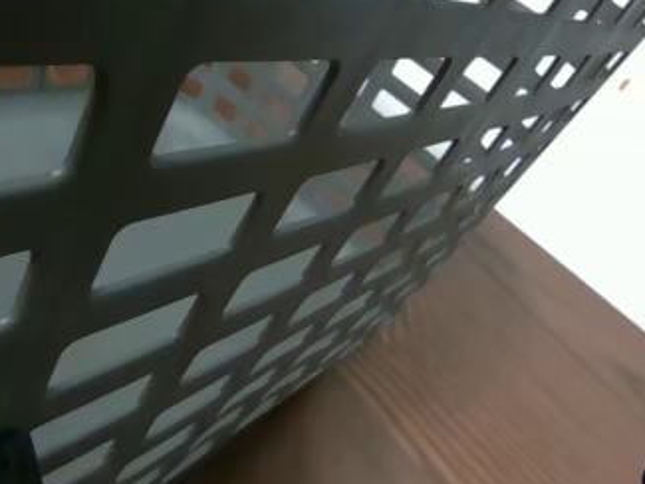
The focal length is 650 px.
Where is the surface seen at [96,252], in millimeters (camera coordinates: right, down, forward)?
(-30, 1, 87)

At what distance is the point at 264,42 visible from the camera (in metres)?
0.082

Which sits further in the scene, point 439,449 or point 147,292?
point 439,449

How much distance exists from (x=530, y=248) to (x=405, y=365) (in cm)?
27.8

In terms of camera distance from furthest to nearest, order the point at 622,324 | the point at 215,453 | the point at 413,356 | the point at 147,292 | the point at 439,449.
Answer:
1. the point at 622,324
2. the point at 413,356
3. the point at 439,449
4. the point at 215,453
5. the point at 147,292

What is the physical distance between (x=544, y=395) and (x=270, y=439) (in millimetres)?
221

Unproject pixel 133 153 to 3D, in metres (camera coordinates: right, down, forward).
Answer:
(-0.023, -0.011, 0.079)

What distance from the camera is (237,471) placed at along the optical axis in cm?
28.9

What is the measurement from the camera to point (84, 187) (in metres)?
0.076

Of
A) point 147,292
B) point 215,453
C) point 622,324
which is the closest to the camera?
point 147,292

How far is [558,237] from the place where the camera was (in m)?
0.631

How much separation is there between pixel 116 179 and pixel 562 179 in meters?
0.599

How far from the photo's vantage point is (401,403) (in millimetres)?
372

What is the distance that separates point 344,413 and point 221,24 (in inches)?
11.69

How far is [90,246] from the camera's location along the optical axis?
0.085m

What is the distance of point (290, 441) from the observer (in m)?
0.316

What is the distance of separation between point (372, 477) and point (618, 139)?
1.355 feet

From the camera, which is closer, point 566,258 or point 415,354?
point 415,354

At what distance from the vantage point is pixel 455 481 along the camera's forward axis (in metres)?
0.344

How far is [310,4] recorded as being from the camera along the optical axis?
0.084 m

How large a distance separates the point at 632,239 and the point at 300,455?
16.64 inches

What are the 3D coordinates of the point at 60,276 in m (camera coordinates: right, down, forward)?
(-0.034, 0.005, 0.085)

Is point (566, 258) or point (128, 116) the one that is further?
point (566, 258)
